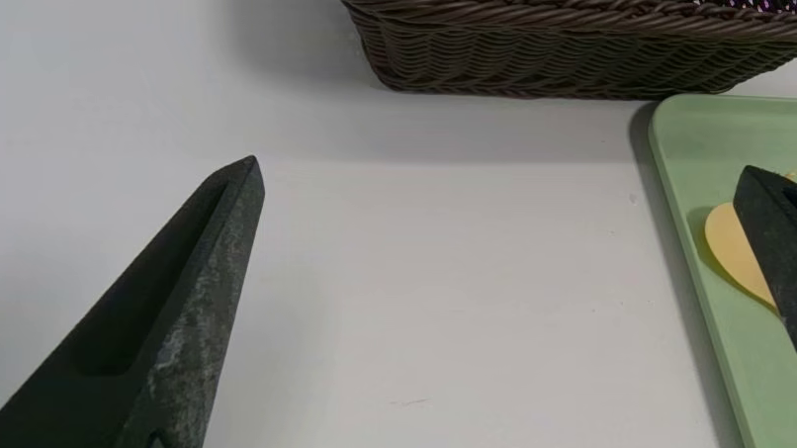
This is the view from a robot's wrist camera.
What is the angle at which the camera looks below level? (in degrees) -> 59°.
